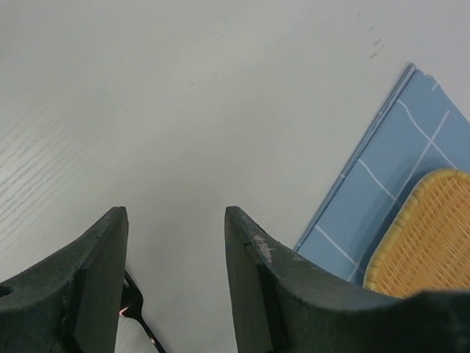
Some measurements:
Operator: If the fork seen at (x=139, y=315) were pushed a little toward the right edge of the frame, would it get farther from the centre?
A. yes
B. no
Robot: B.
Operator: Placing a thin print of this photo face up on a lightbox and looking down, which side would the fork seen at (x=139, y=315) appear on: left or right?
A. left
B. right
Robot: A.
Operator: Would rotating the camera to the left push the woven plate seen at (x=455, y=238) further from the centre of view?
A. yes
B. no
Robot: A.
